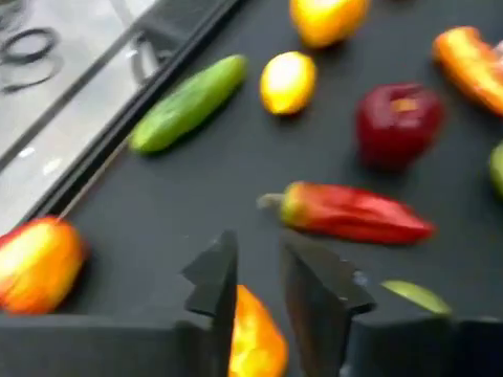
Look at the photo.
<question>from the fingertips, is the carrot at pixel (467, 58) under 300 millimetres away
Answer yes or no.</question>
<answer>No</answer>
